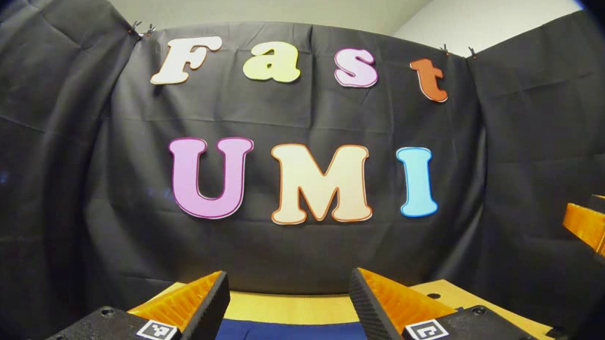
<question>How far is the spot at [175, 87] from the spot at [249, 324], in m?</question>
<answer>0.971</answer>
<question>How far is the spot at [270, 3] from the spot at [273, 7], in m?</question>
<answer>0.064</answer>
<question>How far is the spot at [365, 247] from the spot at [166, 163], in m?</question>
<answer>0.779</answer>
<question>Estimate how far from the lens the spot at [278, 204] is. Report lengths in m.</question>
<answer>0.755</answer>
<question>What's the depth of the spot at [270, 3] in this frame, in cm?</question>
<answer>155.1</answer>
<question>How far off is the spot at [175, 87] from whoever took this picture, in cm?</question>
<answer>78.8</answer>
